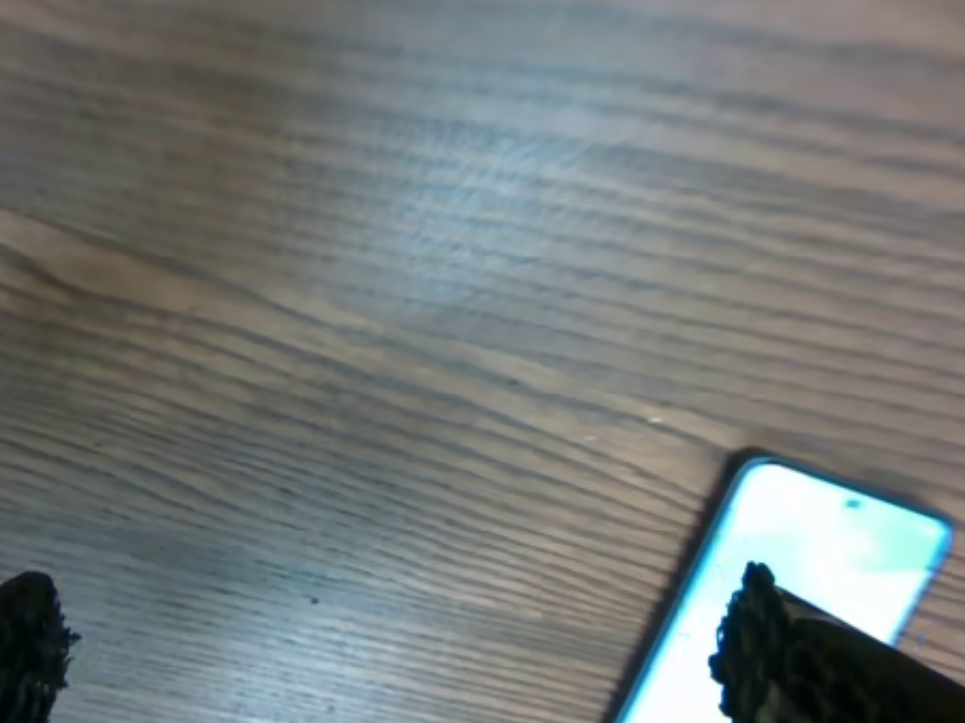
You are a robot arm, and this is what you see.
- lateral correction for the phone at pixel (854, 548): Right
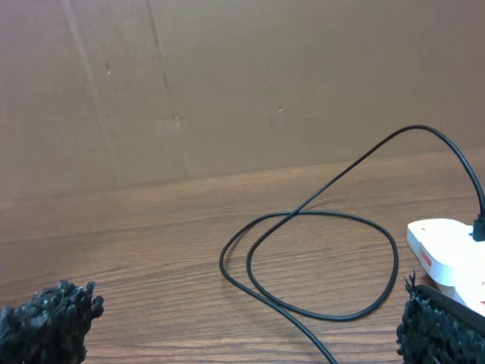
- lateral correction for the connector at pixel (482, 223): Right
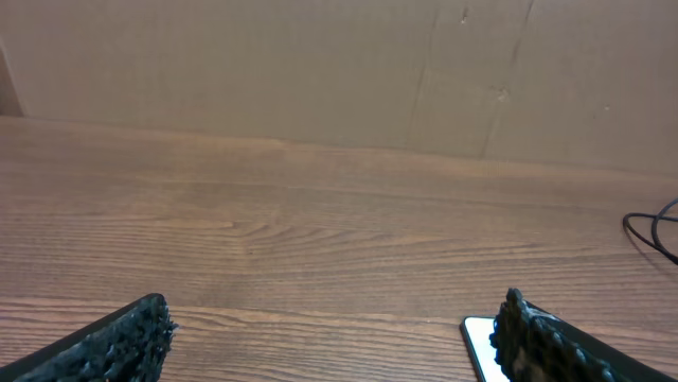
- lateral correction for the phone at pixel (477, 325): Right
